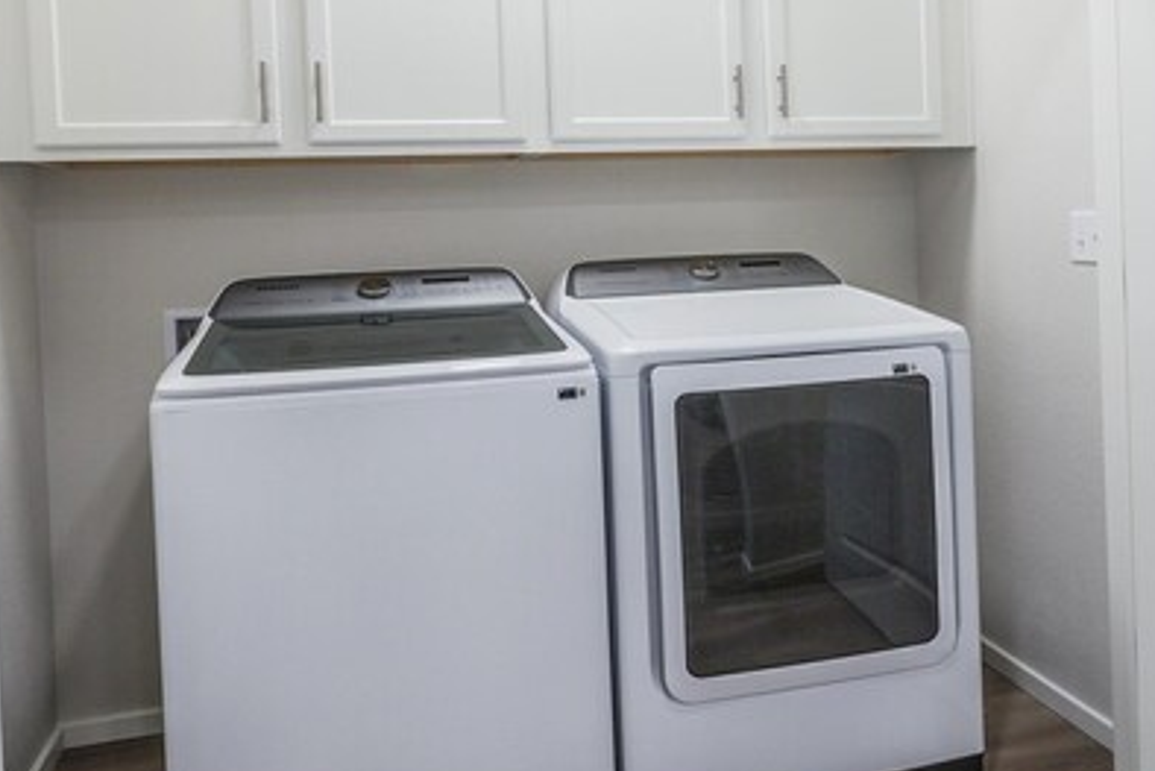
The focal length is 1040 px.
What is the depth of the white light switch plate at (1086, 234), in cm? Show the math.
Edge pixels: (1084, 208), (1085, 265)
Physical size: about 12.1 cm
Apparent size = sqrt((1085 - 1084)^2 + (265 - 208)^2) = 57 px
Depth = focal length * physical size / apparent size = 1040 * 12.1 / 57 = 220.8 cm
